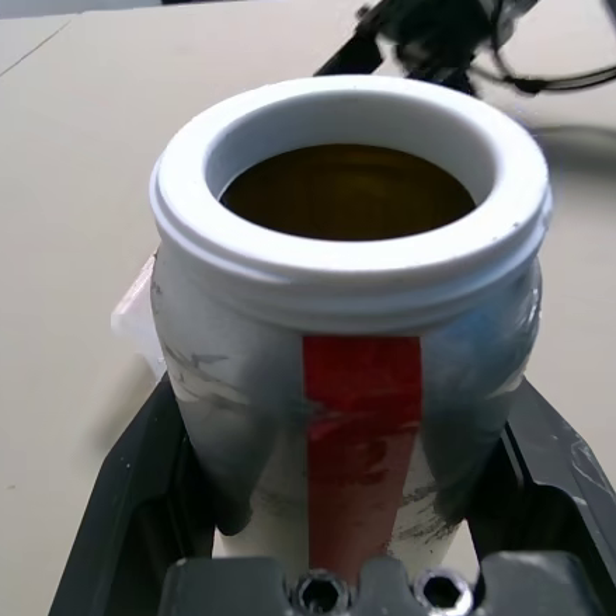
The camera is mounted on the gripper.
Q: I'm curious how wide the silvery-white bottle is. I need it in millimetres. Digits only.
A: 49
Q: How long is the silvery-white bottle in reality? I need it in millimetres. Digits only.
A: 77
Q: From where this photo was taken, how far away is the silvery-white bottle? I need it in millimetres. Digits only.
A: 64
